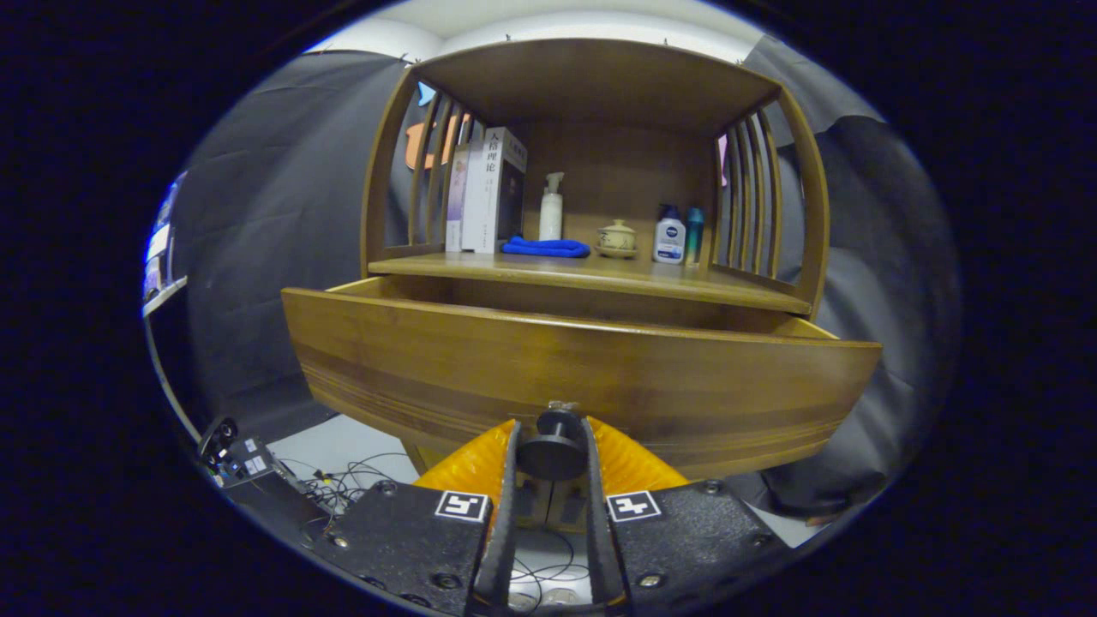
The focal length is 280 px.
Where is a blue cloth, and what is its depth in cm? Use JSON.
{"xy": [550, 247], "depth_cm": 44.9}
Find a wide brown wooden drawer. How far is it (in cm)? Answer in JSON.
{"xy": [435, 356], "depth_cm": 15.0}
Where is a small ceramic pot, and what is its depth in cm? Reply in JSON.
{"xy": [614, 236], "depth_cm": 48.9}
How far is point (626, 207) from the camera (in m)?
0.54
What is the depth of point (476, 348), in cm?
14.4
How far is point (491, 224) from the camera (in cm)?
43.3
